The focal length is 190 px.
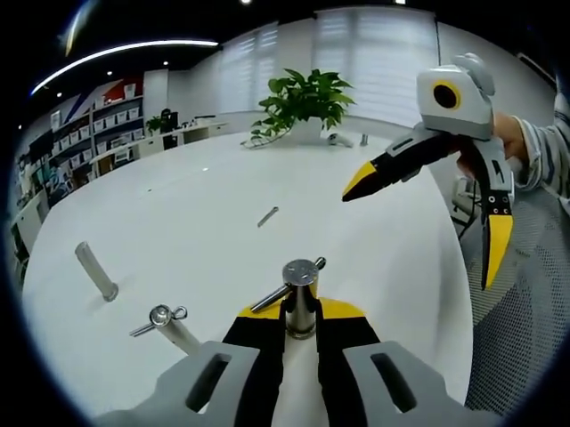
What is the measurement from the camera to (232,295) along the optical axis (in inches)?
5.89

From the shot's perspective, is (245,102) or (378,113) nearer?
(378,113)

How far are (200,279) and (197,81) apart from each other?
5.321 metres

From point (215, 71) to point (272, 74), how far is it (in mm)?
1791

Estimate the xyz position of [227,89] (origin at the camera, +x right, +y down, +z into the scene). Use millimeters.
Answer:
(-1426, -2598, 2974)

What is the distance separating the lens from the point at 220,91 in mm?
3086

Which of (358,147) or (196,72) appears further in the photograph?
(196,72)

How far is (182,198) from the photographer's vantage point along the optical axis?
30.2 cm

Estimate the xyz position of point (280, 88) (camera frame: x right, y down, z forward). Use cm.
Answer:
(-8.0, -57.6, 69.5)

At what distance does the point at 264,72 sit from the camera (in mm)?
2452

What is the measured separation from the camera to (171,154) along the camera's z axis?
2.179 ft

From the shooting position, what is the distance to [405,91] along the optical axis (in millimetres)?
1603

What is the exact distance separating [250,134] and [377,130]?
171.1 centimetres

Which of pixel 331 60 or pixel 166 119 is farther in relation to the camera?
pixel 166 119

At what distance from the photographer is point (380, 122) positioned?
6.402 ft

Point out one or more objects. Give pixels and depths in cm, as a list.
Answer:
- upright metal pin [301, 298]: 10.0 cm
- cotter pin [266, 301]: 9.1 cm

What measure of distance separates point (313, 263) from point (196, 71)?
5.571 meters

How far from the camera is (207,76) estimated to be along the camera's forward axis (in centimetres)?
308.6
